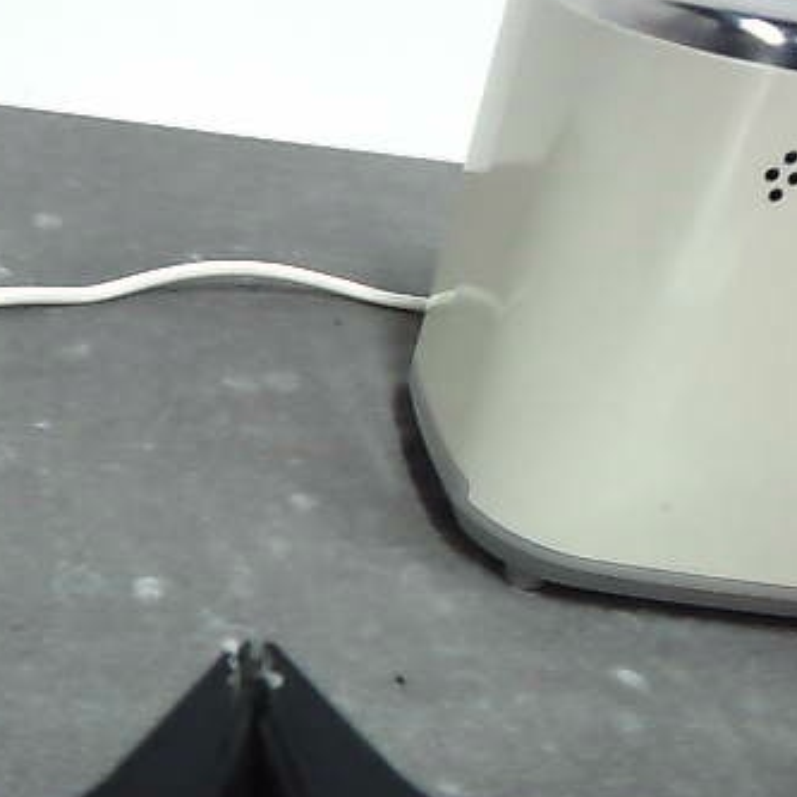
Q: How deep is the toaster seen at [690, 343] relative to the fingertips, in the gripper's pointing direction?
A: 172 millimetres
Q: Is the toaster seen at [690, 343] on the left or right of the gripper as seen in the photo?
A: right
